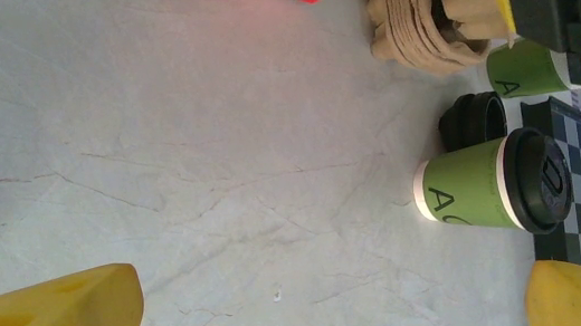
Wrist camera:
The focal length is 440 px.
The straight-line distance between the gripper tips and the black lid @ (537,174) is 29 centimetres.
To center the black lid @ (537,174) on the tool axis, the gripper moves 16 centimetres right and 11 centimetres down.
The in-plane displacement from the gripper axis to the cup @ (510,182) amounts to 14 centimetres right and 12 centimetres down.
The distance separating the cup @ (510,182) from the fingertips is 28 centimetres.
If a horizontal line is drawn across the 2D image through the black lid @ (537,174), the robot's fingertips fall below it.
